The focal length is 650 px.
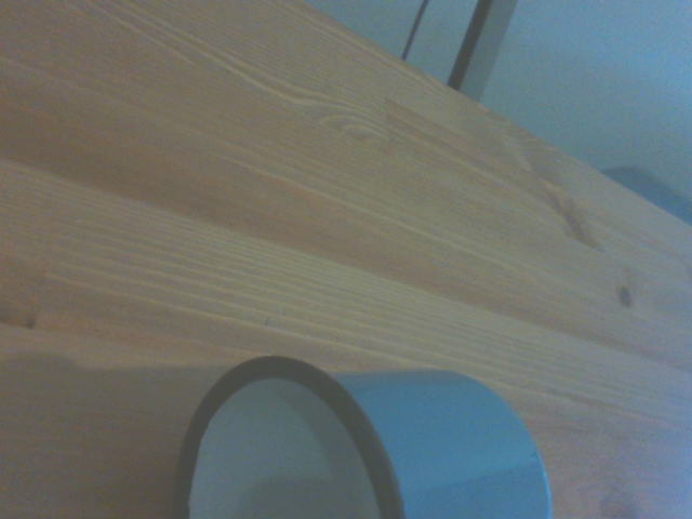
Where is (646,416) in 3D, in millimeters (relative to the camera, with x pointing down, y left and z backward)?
(95, -192, -419)

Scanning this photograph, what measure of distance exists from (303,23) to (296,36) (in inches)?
0.59

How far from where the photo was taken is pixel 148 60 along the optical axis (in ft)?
0.921

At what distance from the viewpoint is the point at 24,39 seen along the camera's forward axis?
0.245m

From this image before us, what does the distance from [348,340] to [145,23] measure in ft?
0.541

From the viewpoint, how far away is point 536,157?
19.00 inches

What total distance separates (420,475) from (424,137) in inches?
10.75

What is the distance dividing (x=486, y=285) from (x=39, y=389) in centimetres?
24.4

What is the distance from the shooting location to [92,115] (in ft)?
0.820

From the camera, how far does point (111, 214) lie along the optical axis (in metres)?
0.236

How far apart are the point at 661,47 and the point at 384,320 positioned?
0.628 meters

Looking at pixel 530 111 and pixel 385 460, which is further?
pixel 530 111

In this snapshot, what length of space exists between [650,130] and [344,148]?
0.660 meters

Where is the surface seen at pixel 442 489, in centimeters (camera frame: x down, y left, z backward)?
(5.4, -2.4, -16.0)

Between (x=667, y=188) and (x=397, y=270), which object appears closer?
(x=397, y=270)

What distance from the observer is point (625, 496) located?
1.199 ft

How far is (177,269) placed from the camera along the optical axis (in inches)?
9.59

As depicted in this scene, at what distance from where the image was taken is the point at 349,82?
0.371 meters

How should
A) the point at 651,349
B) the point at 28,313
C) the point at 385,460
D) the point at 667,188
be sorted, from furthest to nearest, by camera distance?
the point at 667,188 → the point at 651,349 → the point at 28,313 → the point at 385,460

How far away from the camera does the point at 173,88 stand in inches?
11.13

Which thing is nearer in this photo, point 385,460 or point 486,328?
point 385,460

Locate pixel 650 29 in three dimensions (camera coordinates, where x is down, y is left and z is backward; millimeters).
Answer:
(-264, -341, -731)

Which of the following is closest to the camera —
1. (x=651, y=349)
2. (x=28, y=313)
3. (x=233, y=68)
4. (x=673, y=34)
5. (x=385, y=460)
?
(x=385, y=460)
